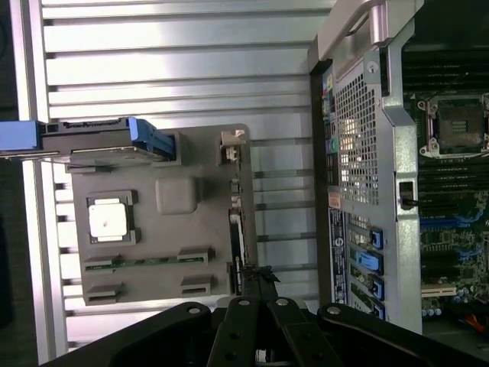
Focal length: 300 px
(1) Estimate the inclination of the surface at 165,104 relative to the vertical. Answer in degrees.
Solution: 90 degrees
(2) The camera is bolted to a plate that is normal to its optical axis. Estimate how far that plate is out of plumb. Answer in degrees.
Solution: 88 degrees
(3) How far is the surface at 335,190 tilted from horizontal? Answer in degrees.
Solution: 88 degrees
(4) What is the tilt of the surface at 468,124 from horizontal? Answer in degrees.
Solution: 1 degree
